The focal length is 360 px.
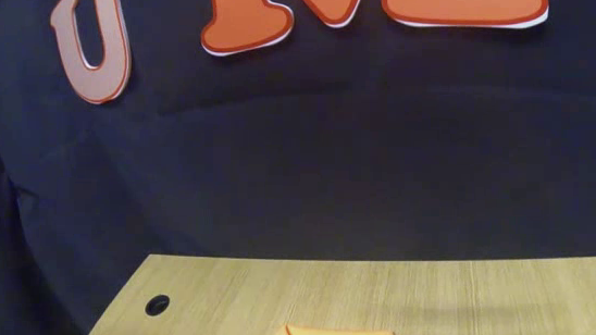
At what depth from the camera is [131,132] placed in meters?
0.554

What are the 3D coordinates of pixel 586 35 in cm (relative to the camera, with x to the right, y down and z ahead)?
(25.4, -16.9, 23.1)

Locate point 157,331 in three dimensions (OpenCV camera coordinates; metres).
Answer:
(-0.266, 0.289, 0.507)

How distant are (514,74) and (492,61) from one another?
0.093 feet

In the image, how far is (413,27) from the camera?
0.308 meters

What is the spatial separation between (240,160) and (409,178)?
0.238 metres

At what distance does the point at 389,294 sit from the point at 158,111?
0.470m

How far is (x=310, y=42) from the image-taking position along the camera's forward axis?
0.360m

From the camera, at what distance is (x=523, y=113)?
311 millimetres

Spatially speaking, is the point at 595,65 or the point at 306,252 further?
the point at 306,252

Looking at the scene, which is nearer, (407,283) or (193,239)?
(407,283)

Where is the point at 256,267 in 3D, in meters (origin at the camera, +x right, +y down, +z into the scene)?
(-0.084, 0.201, 0.619)

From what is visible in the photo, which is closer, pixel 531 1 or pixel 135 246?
pixel 531 1

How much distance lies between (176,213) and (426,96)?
19.95 inches

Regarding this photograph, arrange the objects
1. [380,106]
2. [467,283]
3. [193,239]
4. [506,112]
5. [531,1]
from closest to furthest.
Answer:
[531,1]
[506,112]
[380,106]
[467,283]
[193,239]

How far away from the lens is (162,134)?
52.8cm

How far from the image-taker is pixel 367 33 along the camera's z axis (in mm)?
331

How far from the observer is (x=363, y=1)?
0.311 metres

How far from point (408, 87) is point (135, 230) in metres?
0.670

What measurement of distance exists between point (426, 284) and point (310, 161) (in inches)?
10.48

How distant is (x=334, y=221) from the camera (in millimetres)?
516

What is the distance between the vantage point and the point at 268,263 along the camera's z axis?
0.620 m

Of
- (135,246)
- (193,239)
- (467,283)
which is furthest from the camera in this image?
(135,246)
